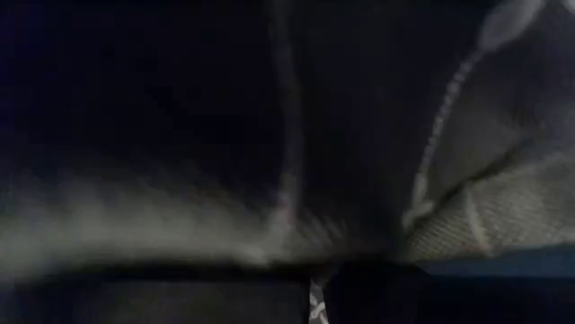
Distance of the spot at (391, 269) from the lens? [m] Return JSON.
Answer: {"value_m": 0.057}
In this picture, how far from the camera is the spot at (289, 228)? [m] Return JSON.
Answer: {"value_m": 0.069}
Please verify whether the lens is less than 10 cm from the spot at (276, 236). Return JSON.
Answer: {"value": true}
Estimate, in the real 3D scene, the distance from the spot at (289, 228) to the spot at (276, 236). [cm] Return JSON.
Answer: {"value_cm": 0.4}
